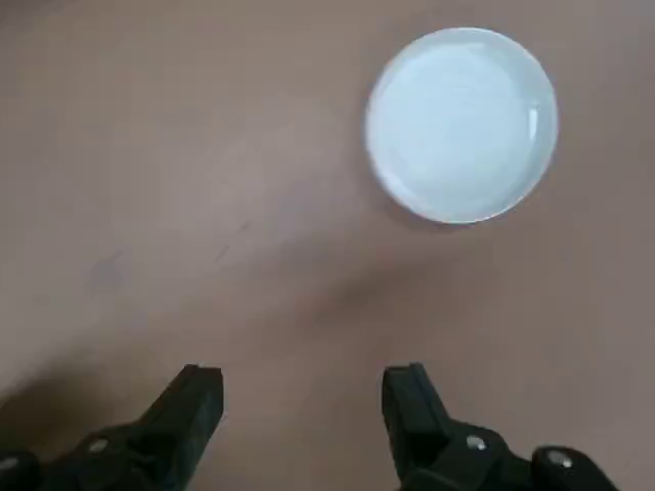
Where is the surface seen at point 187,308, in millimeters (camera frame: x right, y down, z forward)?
(-152, 62, 419)

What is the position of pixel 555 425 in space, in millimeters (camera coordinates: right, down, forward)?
(253, 198, 442)

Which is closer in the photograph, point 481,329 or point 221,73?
point 221,73

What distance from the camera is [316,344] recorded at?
426mm

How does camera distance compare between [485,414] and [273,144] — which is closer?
[273,144]

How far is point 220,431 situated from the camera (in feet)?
1.43

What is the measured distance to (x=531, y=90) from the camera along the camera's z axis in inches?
15.28

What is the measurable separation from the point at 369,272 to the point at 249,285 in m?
0.13

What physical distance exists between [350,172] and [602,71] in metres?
0.27

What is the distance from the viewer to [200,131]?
39.7 cm

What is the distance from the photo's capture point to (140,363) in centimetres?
42.6

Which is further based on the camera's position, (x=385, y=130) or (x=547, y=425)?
(x=547, y=425)

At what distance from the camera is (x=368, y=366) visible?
0.43 meters

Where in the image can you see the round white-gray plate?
(461, 123)

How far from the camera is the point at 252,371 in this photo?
429 mm

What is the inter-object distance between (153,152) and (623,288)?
517 mm

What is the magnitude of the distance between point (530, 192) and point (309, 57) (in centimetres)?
26.4

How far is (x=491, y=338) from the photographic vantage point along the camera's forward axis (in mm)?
428
